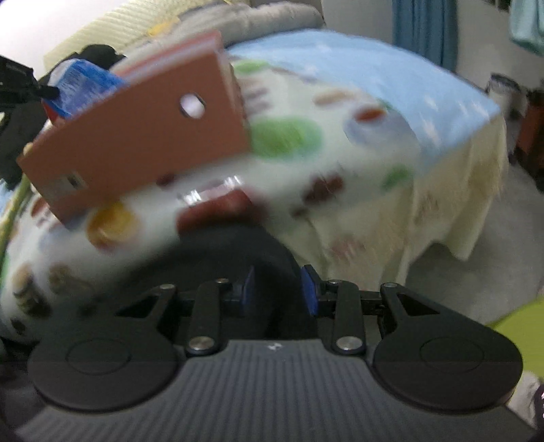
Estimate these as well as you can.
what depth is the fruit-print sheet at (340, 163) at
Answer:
24.7 cm
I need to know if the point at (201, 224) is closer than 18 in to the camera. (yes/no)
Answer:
Yes
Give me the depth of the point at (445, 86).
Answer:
32.4 cm
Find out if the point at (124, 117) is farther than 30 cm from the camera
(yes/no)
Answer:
No
